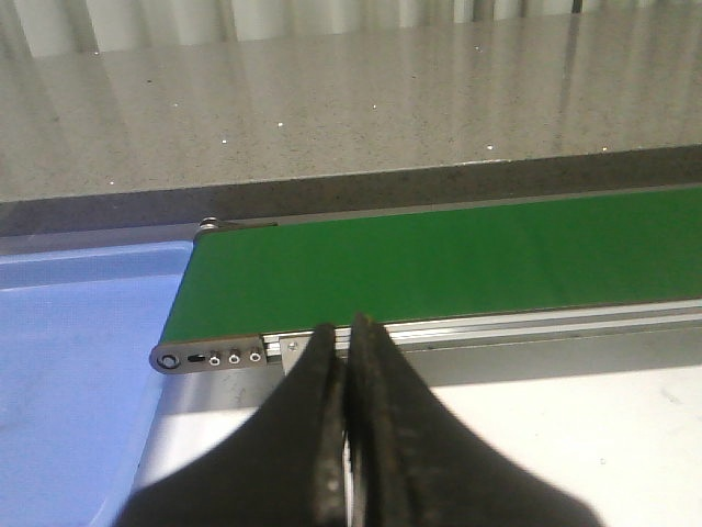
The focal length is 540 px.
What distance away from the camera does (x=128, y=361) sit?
469mm

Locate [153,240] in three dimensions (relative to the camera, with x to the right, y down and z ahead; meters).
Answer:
(-0.211, 0.002, 0.574)

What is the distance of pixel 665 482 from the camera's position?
0.343 m

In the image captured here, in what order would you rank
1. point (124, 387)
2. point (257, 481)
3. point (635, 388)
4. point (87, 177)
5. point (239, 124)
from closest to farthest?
point (257, 481)
point (635, 388)
point (124, 387)
point (87, 177)
point (239, 124)

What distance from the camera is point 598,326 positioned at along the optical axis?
0.392 m

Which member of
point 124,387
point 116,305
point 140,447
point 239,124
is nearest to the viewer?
point 140,447

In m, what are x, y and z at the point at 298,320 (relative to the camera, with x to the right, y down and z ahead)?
(-0.039, 0.060, 0.397)

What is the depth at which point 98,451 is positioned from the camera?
0.393 metres

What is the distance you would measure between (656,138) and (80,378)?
58.7cm

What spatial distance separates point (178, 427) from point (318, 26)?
89.7 centimetres

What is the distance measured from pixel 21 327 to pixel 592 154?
58.0 cm

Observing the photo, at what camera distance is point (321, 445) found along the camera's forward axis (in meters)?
0.076

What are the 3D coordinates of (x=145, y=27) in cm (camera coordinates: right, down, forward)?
(-41.3, -42.2, 108.4)

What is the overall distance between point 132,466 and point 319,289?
175 millimetres

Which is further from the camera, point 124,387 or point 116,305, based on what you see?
point 116,305

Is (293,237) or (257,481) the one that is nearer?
(257,481)

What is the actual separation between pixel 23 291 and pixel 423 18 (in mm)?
877

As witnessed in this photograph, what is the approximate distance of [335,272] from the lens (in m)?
0.441

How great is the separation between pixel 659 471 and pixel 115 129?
26.84 inches

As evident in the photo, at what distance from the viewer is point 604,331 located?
15.62 inches

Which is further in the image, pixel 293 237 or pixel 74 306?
pixel 74 306

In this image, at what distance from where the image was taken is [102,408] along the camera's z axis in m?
0.426

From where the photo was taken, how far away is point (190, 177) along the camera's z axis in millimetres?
560
